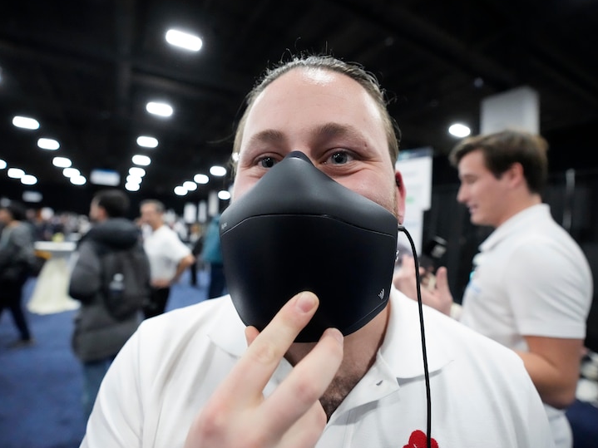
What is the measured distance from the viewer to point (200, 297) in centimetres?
643

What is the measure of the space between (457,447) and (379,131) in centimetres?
71

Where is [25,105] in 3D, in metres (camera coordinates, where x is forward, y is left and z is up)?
(2.50, 2.16, 0.93)

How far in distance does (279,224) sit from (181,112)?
587 cm

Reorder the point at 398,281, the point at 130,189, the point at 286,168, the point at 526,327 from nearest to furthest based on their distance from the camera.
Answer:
1. the point at 286,168
2. the point at 526,327
3. the point at 398,281
4. the point at 130,189

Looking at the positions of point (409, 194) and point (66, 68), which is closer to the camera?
point (409, 194)

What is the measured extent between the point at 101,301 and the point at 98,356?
0.33m

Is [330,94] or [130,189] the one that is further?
[130,189]

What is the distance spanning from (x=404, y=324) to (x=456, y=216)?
6.02m

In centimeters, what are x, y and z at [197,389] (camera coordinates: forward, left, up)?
(70, 22, -36)

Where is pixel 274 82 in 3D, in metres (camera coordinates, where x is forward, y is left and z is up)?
(0.81, 0.06, 0.36)

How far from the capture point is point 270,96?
0.77 meters

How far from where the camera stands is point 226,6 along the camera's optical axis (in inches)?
155

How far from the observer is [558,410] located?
3.53 feet

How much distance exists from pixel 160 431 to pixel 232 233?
0.46 meters

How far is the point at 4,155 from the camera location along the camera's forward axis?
140 cm

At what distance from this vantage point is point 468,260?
5493 millimetres

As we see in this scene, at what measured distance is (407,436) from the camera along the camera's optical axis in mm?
656

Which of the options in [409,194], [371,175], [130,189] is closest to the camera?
[371,175]

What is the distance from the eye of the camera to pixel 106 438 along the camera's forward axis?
64 cm

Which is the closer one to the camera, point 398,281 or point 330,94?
point 330,94

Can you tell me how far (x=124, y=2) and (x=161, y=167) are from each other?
2.86 metres

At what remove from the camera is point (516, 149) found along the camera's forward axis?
135 cm
